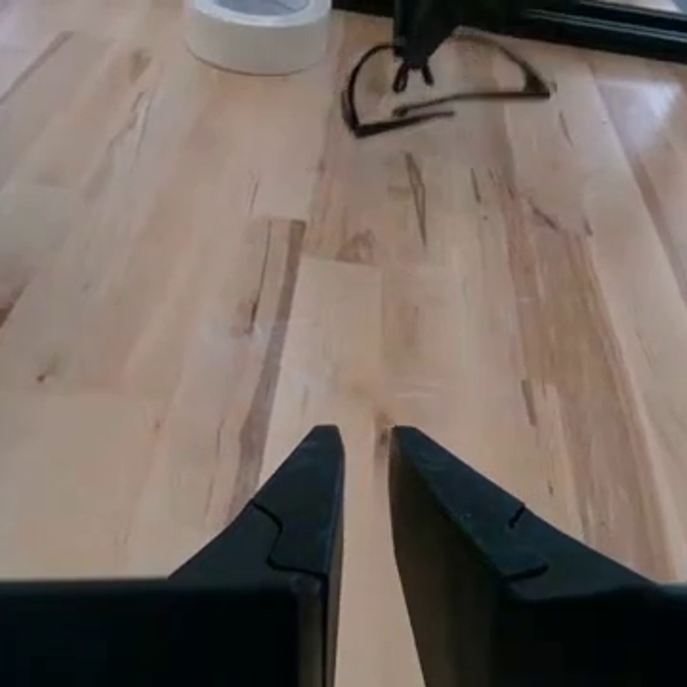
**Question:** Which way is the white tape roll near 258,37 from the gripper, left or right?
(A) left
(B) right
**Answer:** (A) left

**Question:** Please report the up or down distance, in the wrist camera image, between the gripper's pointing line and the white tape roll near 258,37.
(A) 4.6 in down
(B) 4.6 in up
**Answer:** (B) 4.6 in up

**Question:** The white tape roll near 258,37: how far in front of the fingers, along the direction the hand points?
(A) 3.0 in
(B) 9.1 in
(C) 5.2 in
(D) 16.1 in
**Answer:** (D) 16.1 in

